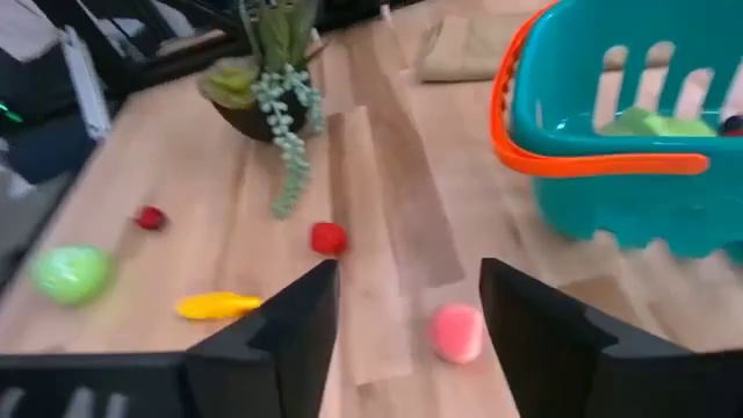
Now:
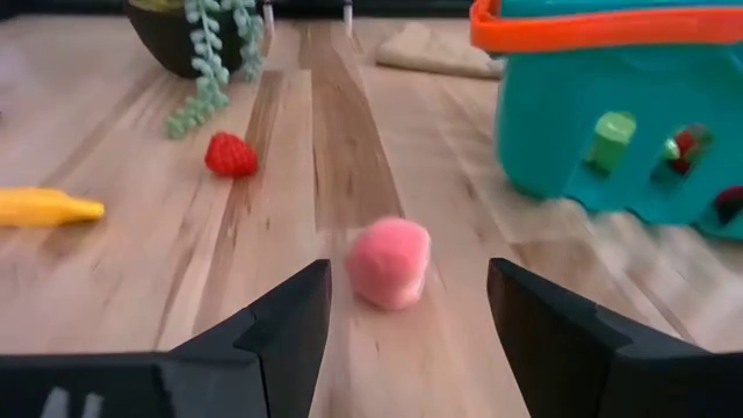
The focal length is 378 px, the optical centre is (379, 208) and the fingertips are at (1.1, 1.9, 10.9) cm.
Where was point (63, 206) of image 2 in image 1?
[236, 304]
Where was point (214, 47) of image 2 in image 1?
[287, 124]
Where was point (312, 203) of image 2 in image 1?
[394, 270]
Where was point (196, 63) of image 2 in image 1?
[277, 141]
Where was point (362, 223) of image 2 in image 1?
[433, 284]
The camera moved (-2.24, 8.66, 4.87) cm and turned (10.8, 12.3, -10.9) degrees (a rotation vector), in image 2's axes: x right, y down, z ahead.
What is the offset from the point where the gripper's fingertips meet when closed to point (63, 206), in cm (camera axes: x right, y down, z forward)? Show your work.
Match in image 1: (236, 304)
Lens distortion: small
With the camera's turn undone = (236, 304) rotated by (-10.8, -12.3, 10.9) degrees = (92, 358)
Disparity in y = 358 - 206 = 152 px
Pixels from centre = 358 - 208 = 150 px
Depth = (focal length * move down - pixels from centre * move ahead) / disparity = (378 * 8.66 - 150 * 4.87) / 152 = (3273.48 - 730.5) / 152 = 2542.98 / 152 = 16.7 cm
Right of the camera: about -14.2 cm
Down from the camera: about -0.1 cm
From the fingertips = (right, down, depth) - fingertips = (-14.2, -0.1, 16.7) - (1.1, 1.9, 10.9) = (-15.3, -2.0, 5.8) cm
Would the fingertips close on that exact spot? no
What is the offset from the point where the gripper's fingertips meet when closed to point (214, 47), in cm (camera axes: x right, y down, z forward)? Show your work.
Match in image 1: (287, 124)
Lens distortion: small
With the camera's turn undone = (287, 124) rotated by (-10.8, -12.3, 10.9) degrees = (211, 169)
Disparity in y = 169 - 47 = 122 px
Pixels from centre = 169 - 208 = -39 px
Depth = (focal length * move down - pixels from centre * move ahead) / disparity = (378 * 8.66 - (-39) * 4.87) / 122 = (3273.48 - (-189.93)) / 122 = 3463.41 / 122 = 28.4 cm
Right of the camera: about -12.6 cm
Down from the camera: about -12.3 cm
From the fingertips = (right, down, depth) - fingertips = (-12.6, -12.3, 28.4) - (1.1, 1.9, 10.9) = (-13.7, -14.2, 17.5) cm
Would the fingertips close on that exact spot? no
